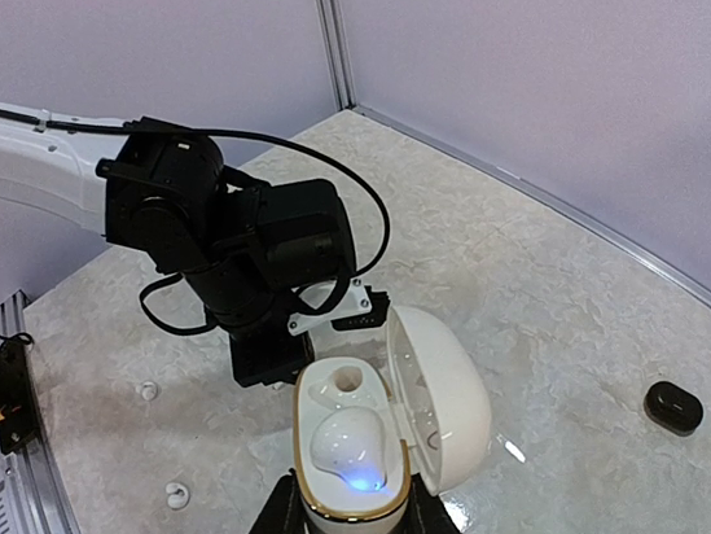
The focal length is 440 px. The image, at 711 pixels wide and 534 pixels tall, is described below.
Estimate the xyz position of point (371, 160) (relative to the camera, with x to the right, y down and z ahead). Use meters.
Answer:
(0.025, -0.172, 0.699)

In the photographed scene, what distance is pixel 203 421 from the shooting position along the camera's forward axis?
1.401 feet

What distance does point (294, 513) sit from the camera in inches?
2.97

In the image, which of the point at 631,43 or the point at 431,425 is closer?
the point at 431,425

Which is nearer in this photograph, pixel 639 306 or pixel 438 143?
pixel 639 306

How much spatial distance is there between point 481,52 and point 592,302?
1.197ft

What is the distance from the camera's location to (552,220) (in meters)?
0.551

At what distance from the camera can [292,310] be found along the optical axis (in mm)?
367

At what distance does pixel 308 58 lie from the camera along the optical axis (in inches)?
30.54

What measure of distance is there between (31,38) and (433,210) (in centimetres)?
63.0

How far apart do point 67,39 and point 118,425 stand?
0.533 metres

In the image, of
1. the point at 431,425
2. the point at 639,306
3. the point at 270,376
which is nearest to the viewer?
the point at 431,425

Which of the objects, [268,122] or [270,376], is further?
[268,122]

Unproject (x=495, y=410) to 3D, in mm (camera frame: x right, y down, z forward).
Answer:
(134, 137, 394)

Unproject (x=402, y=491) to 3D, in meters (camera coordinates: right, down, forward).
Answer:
(0.009, 0.041, 0.074)

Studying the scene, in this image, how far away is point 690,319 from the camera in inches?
16.30

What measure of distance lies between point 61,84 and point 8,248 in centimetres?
28.4

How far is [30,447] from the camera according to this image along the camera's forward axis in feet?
1.364

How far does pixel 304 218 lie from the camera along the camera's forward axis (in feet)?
0.889

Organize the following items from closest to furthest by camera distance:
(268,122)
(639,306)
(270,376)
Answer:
(270,376) < (639,306) < (268,122)

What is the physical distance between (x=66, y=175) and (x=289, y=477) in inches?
8.89

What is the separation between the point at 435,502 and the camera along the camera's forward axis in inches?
3.05

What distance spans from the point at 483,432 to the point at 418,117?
0.736 m
